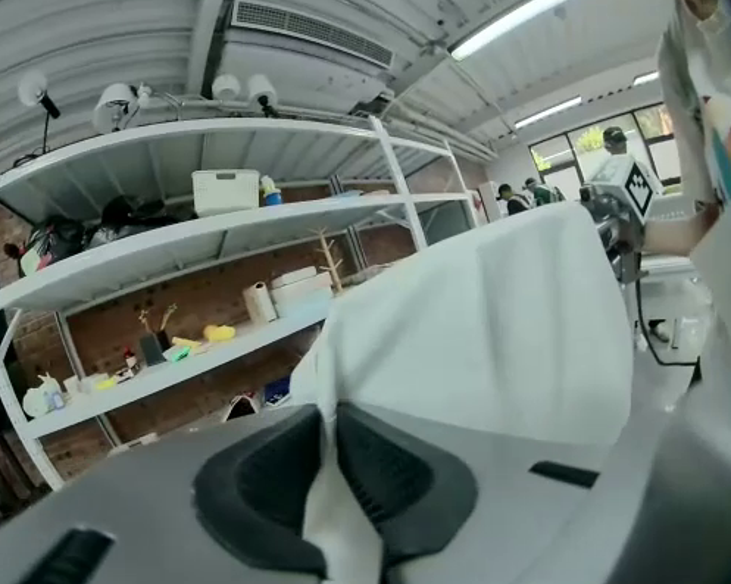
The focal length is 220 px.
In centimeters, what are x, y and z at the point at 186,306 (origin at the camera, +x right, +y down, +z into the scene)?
(-97.9, 7.7, 97.2)

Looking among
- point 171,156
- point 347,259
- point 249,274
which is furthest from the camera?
point 347,259

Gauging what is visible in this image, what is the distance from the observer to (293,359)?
1.39 m

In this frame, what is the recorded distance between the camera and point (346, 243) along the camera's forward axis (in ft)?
5.71

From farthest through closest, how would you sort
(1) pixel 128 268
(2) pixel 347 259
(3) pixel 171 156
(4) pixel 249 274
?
1. (2) pixel 347 259
2. (4) pixel 249 274
3. (3) pixel 171 156
4. (1) pixel 128 268

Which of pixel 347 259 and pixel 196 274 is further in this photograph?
pixel 347 259

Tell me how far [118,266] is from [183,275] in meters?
0.54

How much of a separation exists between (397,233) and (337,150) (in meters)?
1.12

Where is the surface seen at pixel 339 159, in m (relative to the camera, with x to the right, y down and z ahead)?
(-0.153, -0.901, 1.378)

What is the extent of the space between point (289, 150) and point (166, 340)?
1107mm

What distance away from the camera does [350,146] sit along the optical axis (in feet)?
4.09

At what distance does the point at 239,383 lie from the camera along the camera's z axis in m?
1.13

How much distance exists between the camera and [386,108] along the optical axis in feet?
6.04

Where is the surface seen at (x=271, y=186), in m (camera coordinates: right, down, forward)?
(-0.430, -0.511, 0.932)

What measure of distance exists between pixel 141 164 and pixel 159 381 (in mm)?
874

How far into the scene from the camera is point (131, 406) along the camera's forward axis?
2.275 feet

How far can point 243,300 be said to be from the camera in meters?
1.20

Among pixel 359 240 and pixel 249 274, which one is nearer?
pixel 249 274

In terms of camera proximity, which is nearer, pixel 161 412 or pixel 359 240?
pixel 161 412

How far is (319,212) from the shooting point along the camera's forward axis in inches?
35.54

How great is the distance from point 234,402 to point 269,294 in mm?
455

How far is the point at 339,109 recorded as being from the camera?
1.68 m

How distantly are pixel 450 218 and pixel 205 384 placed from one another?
240.5 centimetres
